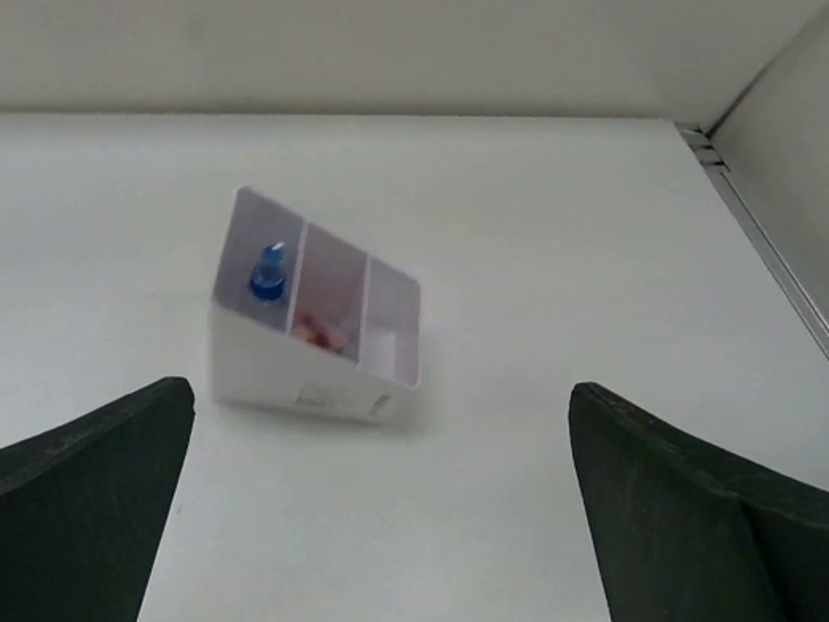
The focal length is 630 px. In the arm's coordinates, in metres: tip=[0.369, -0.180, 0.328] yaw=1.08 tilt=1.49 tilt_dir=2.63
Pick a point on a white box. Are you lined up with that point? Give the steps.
White box: pixel (267, 367)
Spot straight below the gripper: (248, 610)
Error right in the image ≈ -0.015 m, after correcting for the viewing angle (in raw pixels, the point is right of the landing spot)
Error up in the image ≈ 0.136 m
Image right, in the arm's axes = (cos(yaw), sin(yaw)) = (cos(1.08), sin(1.08)) = (0.471, 0.882)
Image up, in the arm's axes = (-sin(yaw), cos(yaw)) = (-0.882, 0.471)
Move = error right × image right + error up × image up = -0.015 × (0.471, 0.882) + 0.136 × (-0.882, 0.471) = (-0.127, 0.051) m
Goal = tip + move = (0.369, -0.180) + (-0.127, 0.051) = (0.242, -0.129) m
Distance to move = √((-0.127)² + 0.051²) = 0.137 m
Lined up (within 0.02 m)? 0.137 ≥ 0.02, so no
